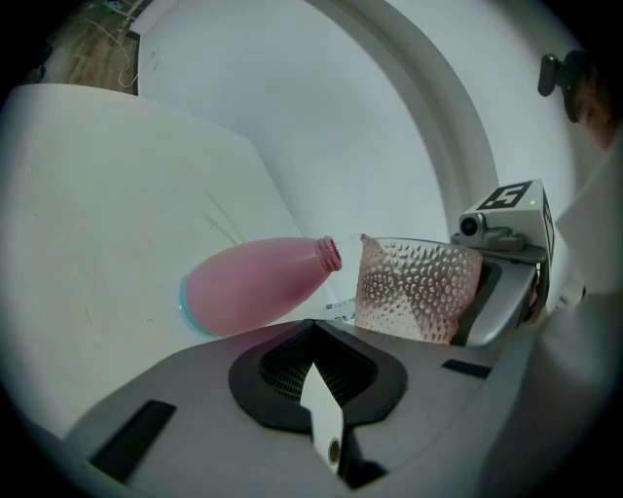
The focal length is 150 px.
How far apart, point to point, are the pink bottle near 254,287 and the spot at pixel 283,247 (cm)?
3.4 cm
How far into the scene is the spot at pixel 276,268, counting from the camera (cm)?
9.6 cm
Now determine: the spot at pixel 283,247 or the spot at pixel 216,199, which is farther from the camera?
the spot at pixel 216,199
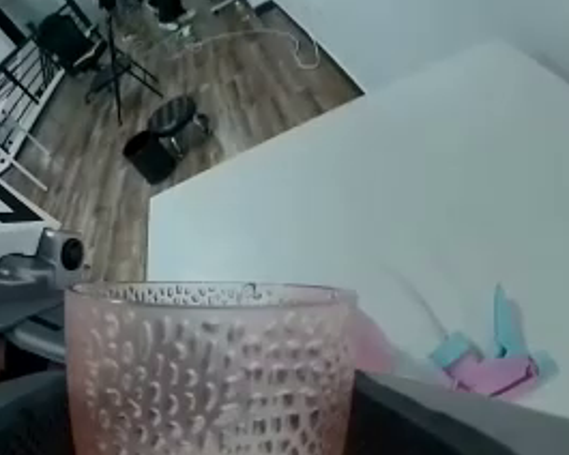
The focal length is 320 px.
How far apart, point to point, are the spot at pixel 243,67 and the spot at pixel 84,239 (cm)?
168.5 cm
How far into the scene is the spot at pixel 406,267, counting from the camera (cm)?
30.5 cm
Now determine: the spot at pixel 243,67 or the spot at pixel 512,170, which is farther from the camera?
the spot at pixel 243,67
